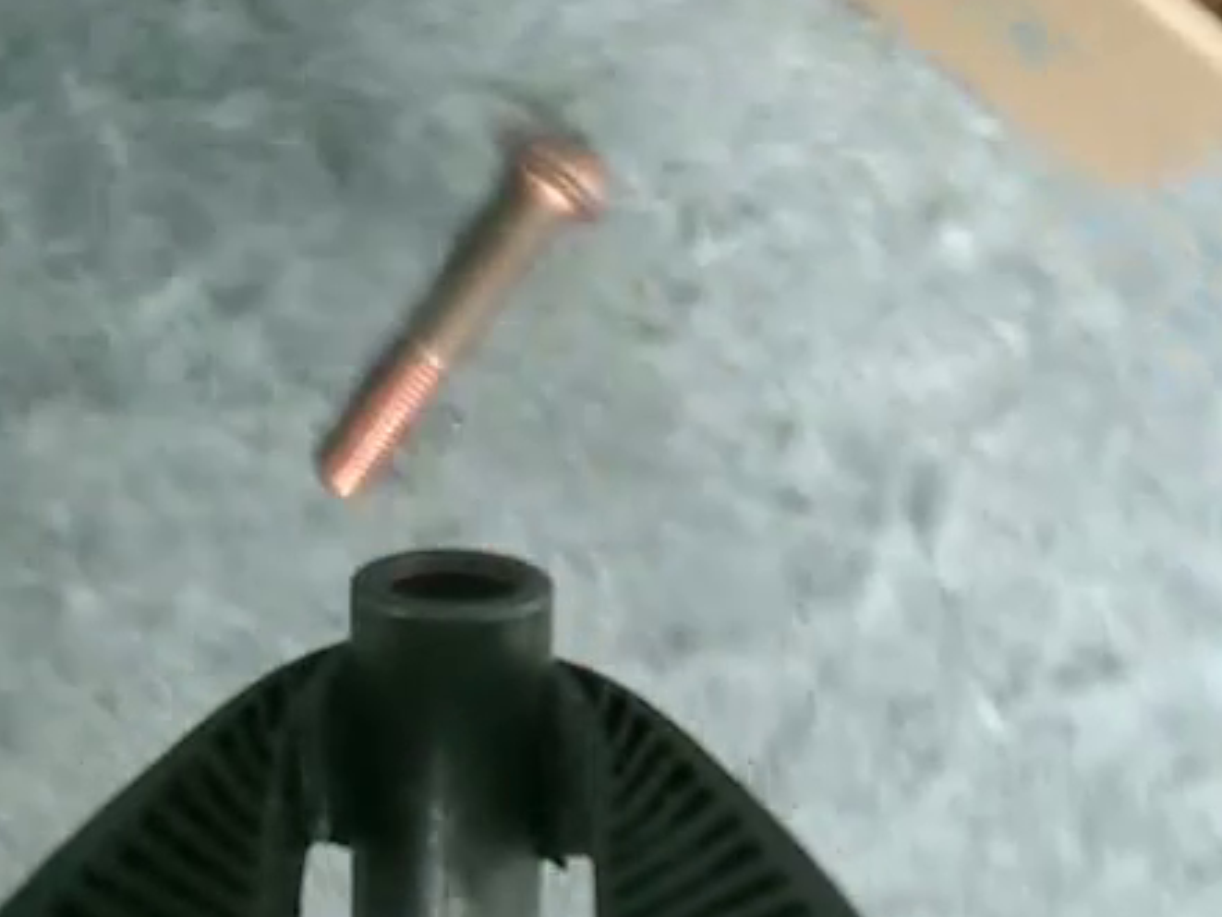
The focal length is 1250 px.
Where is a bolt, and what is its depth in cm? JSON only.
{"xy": [552, 189], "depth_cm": 21.6}
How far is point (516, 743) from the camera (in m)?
0.112
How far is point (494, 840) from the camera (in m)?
0.111
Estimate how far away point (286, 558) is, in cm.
21.9
